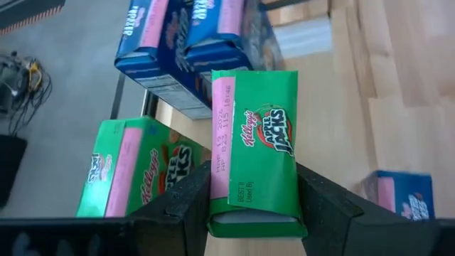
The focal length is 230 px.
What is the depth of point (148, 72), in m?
0.178
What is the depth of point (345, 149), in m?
0.208
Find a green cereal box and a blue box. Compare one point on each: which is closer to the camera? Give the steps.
Green cereal box: at (254, 206), depth ≈ 8.2 cm
Blue box: at (151, 60), depth ≈ 16.5 cm
Compare the depths: 8.2 < 16.5
Closer: green cereal box
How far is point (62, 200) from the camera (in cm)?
171.4
